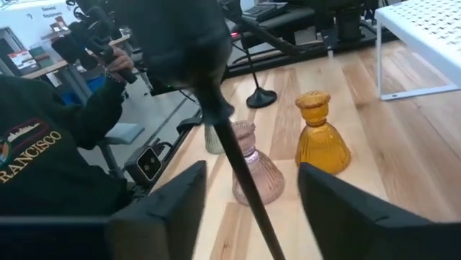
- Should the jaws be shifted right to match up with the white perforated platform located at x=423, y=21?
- Yep
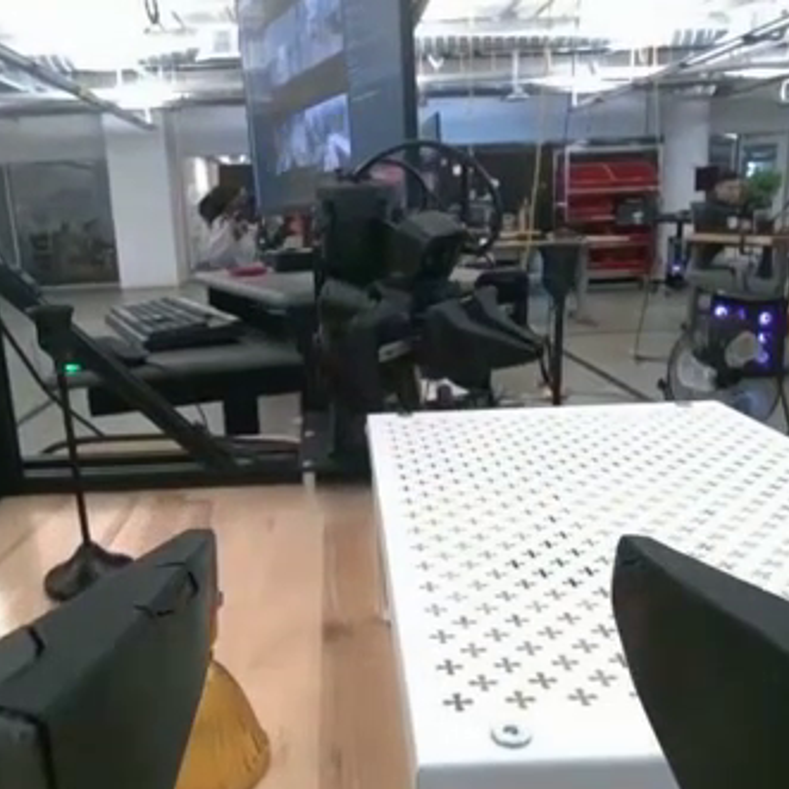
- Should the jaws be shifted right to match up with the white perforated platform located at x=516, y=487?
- Yep
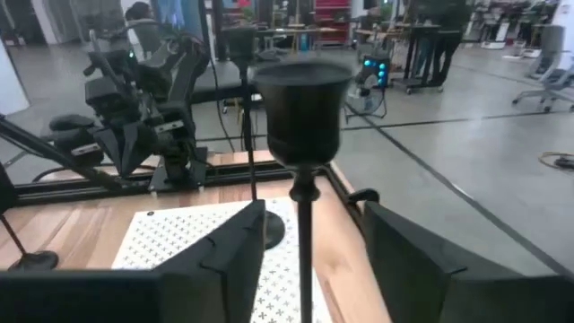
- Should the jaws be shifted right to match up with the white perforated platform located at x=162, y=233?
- Nope
